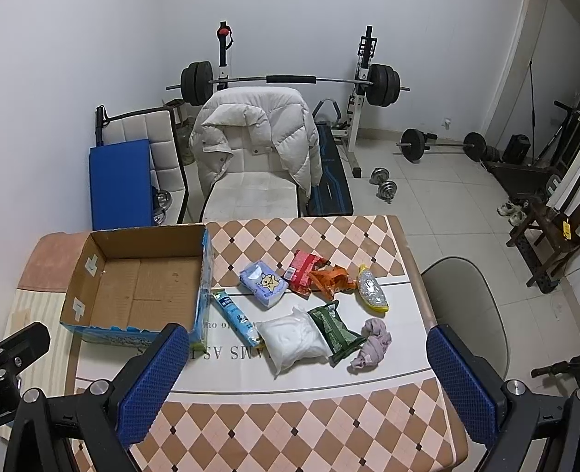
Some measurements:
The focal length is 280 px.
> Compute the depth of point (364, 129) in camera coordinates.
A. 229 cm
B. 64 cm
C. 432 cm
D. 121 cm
A. 229 cm
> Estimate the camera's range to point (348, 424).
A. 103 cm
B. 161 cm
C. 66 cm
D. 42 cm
D. 42 cm
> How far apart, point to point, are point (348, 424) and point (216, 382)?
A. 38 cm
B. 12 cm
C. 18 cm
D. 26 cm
D. 26 cm
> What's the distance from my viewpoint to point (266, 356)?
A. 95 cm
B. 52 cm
B. 52 cm
